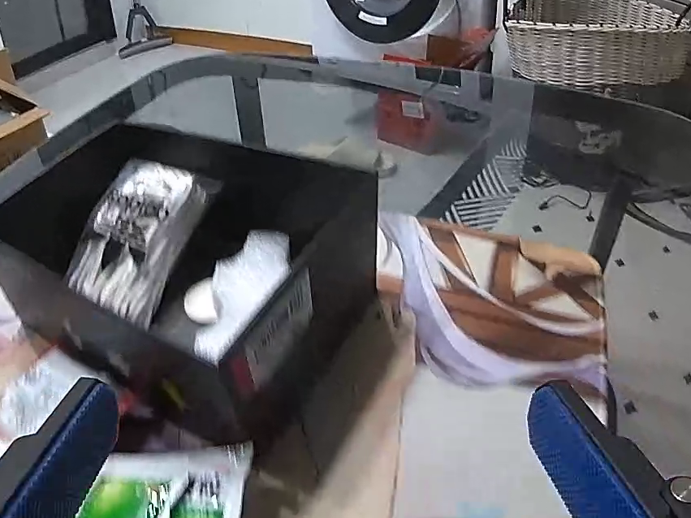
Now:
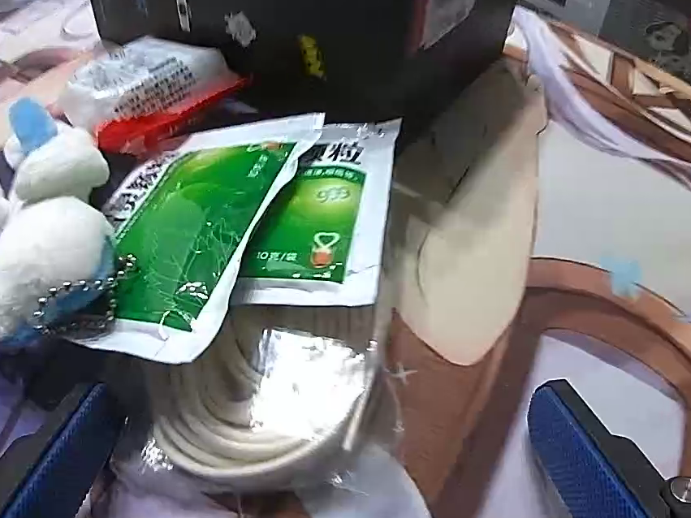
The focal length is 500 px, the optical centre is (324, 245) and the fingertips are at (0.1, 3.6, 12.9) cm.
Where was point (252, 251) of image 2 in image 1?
out of view
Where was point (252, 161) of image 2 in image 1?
[139, 507]
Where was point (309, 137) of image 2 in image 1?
[179, 477]
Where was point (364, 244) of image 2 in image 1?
out of view
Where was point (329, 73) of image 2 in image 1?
[192, 405]
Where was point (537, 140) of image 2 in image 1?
[403, 395]
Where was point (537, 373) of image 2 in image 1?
out of view
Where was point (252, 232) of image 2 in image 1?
out of view
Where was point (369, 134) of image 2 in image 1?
[229, 460]
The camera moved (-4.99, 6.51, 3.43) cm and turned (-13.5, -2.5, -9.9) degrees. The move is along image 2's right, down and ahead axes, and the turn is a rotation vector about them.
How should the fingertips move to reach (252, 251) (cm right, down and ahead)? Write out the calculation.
In image 1: out of view, so can't triangulate
Estimated depth ≈ 11.6 cm
Right of the camera = (x − centre x) × depth / focal length = (252 − 324) × 11.6 / 500 = -1.7 cm
Down from the camera = (y − centre y) × depth / focal length = (251 − 245) × 11.6 / 500 = 0.1 cm
From the fingertips = (right, down, depth) − fingertips = (-1.7, 0.1, 11.6) − (0.1, 3.6, 12.9) = (-1.8, -3.5, -1.3) cm
Would closing now pinch that exact spot? no
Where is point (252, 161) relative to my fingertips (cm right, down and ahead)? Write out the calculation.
In image 1: (139, 507)
Lens distortion: too large to triangulate
Estimated depth ≈ 13.3 cm
Right of the camera = (x − centre x) × depth / focal length = (252 − 324) × 13.3 / 500 = -1.9 cm
Down from the camera = (y − centre y) × depth / focal length = (161 − 245) × 13.3 / 500 = -2.2 cm
From the fingertips = (right, down, depth) − fingertips = (-1.9, -2.2, 13.3) − (0.1, 3.6, 12.9) = (-2.0, -5.8, 0.4) cm
Would closing now pinch that exact spot? no
